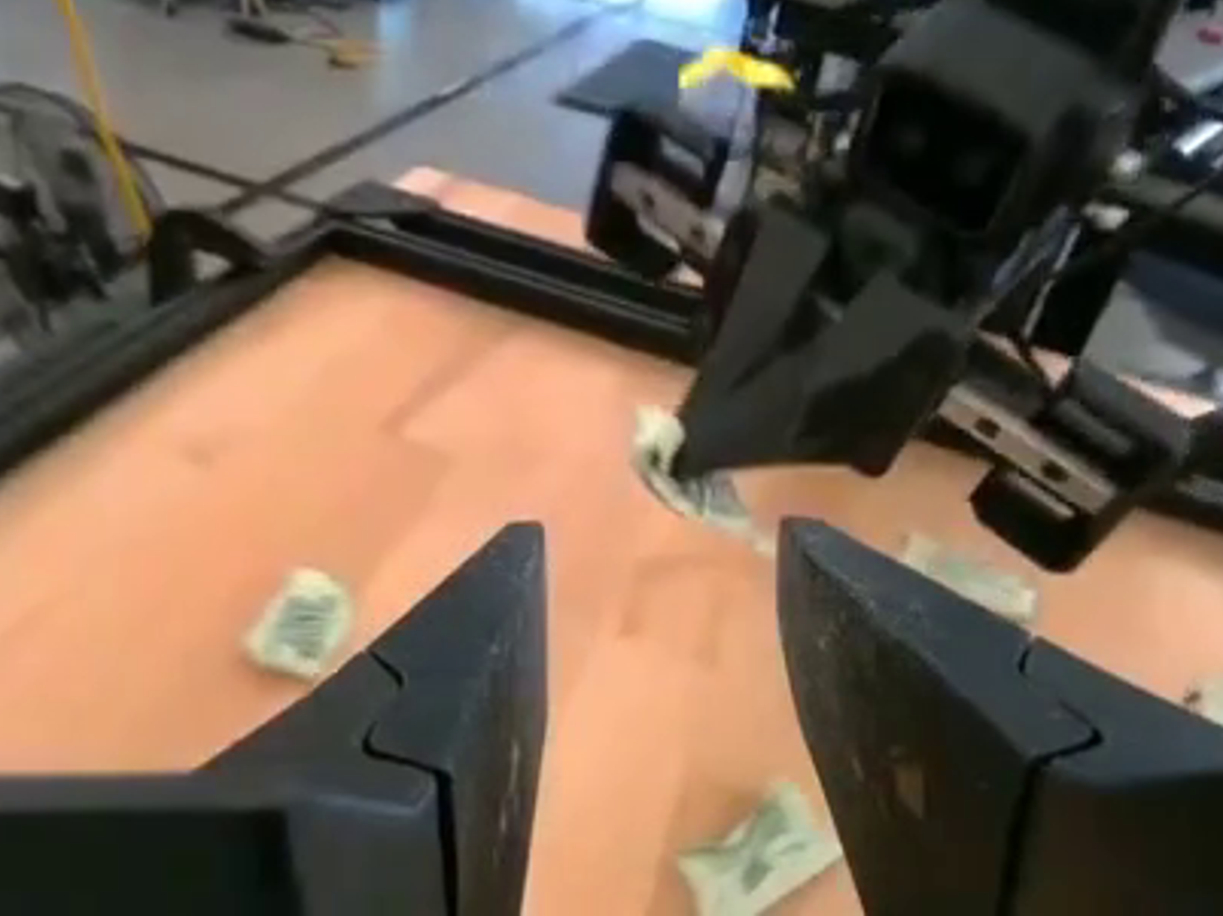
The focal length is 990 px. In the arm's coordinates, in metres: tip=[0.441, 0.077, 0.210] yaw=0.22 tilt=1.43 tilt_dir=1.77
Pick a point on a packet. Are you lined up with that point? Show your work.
Packet: at (713, 497)
Spot straight below the gripper: below the image
Gap right in the image ≈ 0.041 m
Gap up in the image ≈ 0.117 m
Image right, in the arm's axes = (cos(yaw), sin(yaw)) = (cos(0.22), sin(0.22)) = (0.976, 0.218)
Image up, in the arm's axes = (-sin(yaw), cos(yaw)) = (-0.218, 0.976)
Move = gap right × image right + gap up × image up = 0.041 × (0.976, 0.218) + 0.117 × (-0.218, 0.976) = (0.015, 0.123) m
New position = tip + move = (0.441, 0.077) + (0.015, 0.123) = (0.456, 0.200) m
Distance to move = √(0.015² + 0.123²) = 0.124 m
Lined up (within 0.02 m)? 0.124 ≥ 0.02, so no
